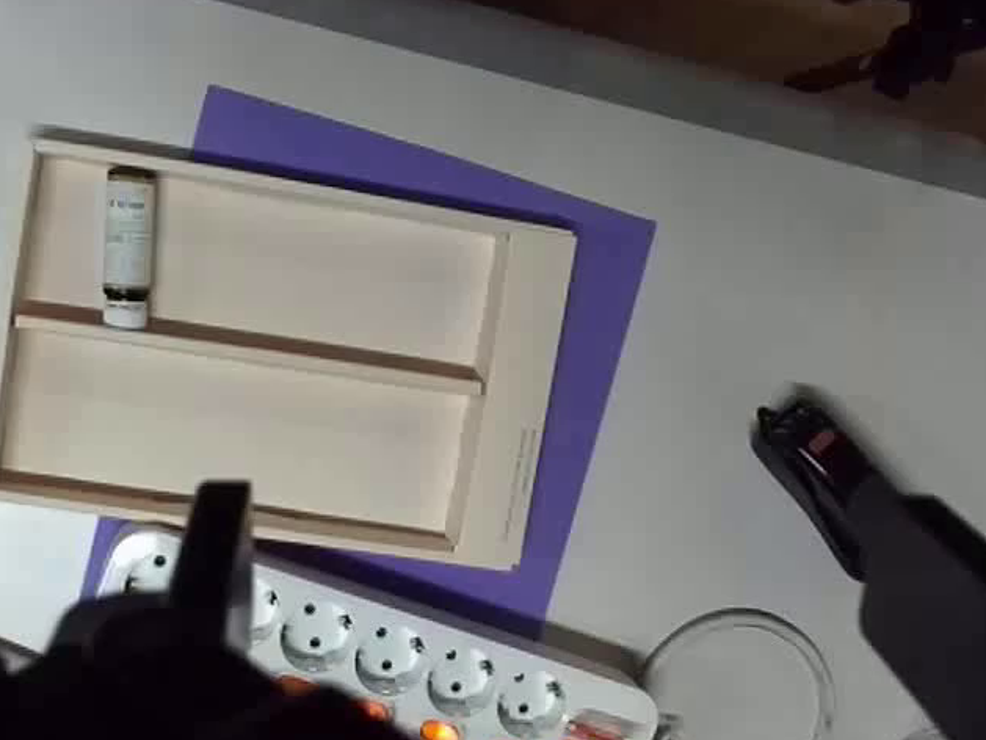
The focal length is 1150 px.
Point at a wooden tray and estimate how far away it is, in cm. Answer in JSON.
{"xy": [334, 373], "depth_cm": 61.3}
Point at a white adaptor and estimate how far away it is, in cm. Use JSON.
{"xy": [514, 710], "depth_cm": 63.8}
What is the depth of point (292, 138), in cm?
59.6
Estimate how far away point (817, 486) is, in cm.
66.1
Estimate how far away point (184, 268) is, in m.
0.594
